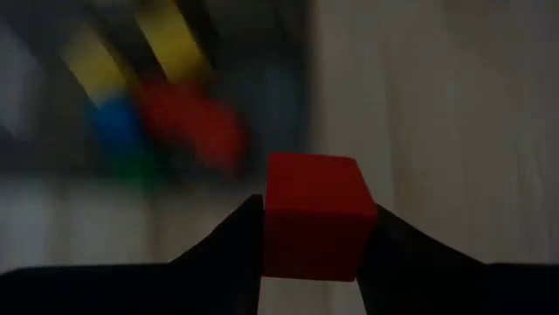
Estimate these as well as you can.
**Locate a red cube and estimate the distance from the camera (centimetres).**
(314,220), 7.8 cm

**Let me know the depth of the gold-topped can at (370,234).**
I don't see a gold-topped can.

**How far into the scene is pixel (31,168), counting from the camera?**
~23.4 cm

